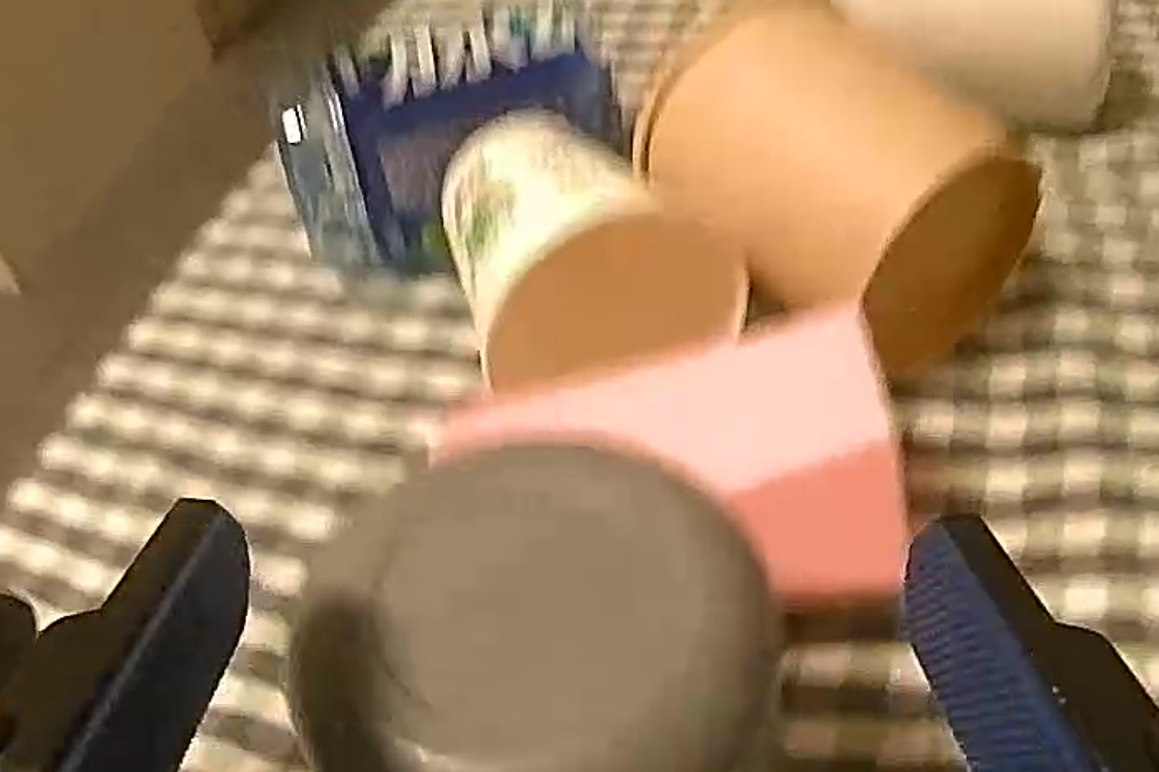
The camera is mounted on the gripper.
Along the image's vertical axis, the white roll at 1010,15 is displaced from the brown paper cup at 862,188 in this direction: up.
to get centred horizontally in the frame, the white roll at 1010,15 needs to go left.
